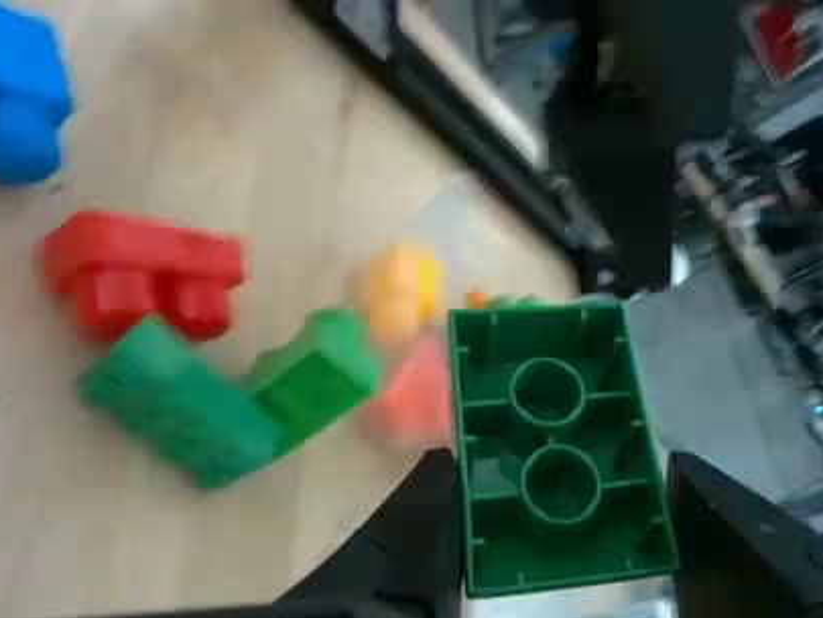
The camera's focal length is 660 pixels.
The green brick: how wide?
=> Approximately 30mm.
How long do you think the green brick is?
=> Approximately 45mm.
